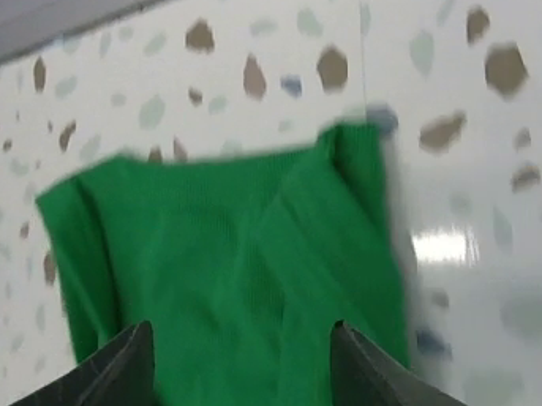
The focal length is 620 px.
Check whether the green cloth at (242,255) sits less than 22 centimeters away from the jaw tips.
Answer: yes
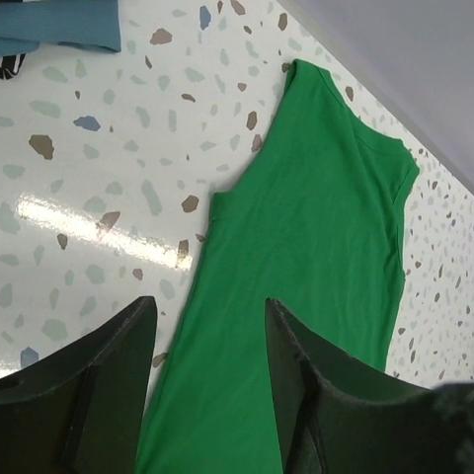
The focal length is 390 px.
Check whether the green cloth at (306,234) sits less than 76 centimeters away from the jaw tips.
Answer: yes
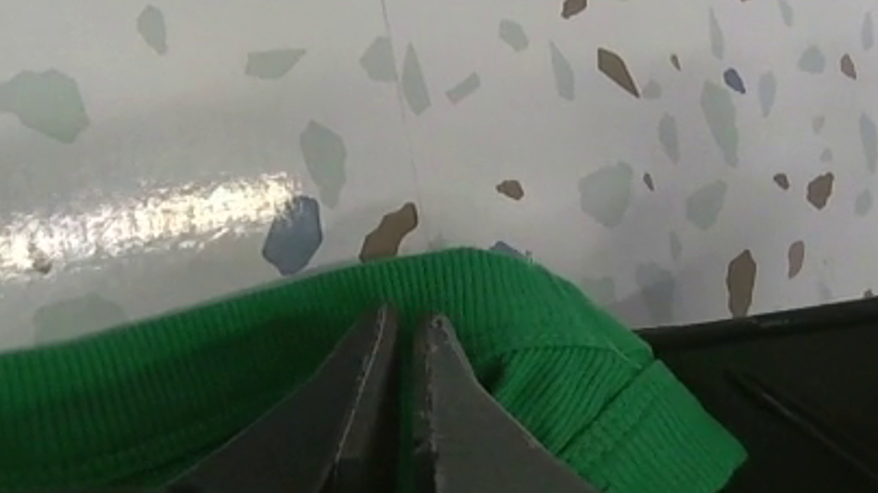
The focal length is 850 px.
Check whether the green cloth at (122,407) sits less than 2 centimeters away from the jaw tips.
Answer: no
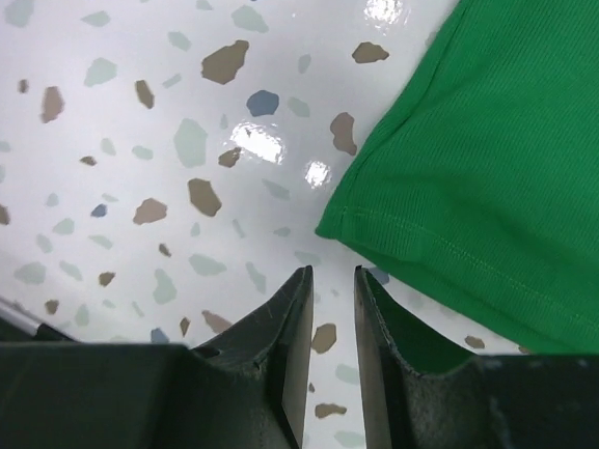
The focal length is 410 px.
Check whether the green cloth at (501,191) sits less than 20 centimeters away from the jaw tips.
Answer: yes
